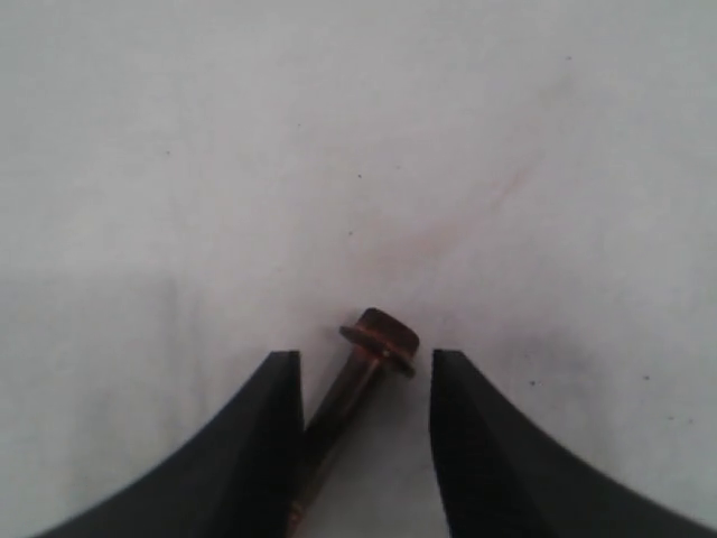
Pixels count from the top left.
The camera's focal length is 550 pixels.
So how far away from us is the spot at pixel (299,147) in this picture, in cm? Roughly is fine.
15
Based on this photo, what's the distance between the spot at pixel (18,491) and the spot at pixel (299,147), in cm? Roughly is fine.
10
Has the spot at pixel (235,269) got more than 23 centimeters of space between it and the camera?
no
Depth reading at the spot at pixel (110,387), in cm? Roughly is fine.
13
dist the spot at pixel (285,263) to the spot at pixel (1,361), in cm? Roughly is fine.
7
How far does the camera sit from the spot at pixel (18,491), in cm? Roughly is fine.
12
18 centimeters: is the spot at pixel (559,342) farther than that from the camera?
no
